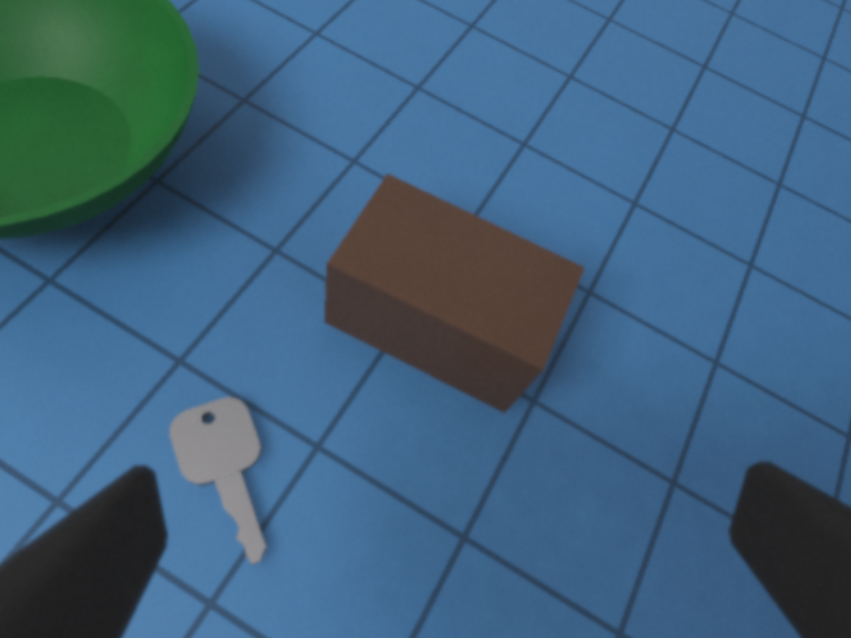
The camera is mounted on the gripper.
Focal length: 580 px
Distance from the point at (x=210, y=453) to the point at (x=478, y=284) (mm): 95 millimeters
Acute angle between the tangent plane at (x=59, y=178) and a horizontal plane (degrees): 0 degrees
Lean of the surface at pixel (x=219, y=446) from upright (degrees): 90 degrees
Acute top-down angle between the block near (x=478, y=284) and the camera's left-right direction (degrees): 25 degrees
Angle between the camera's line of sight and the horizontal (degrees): 59 degrees
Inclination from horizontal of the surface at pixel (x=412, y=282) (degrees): 0 degrees
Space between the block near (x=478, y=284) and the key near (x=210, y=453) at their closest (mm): 40 millimeters
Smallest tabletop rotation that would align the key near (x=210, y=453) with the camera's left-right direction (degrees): 65 degrees
